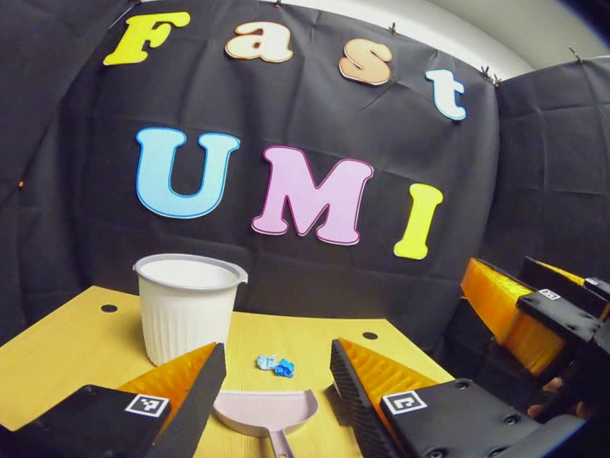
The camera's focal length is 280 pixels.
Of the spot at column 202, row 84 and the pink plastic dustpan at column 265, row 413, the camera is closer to the pink plastic dustpan at column 265, row 413.
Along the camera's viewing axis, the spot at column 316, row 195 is 83.7 centimeters out.
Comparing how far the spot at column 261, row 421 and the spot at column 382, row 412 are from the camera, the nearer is the spot at column 382, row 412.
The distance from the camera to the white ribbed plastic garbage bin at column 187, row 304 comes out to 41.9 centimeters.
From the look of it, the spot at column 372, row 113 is 84.5 centimeters from the camera.
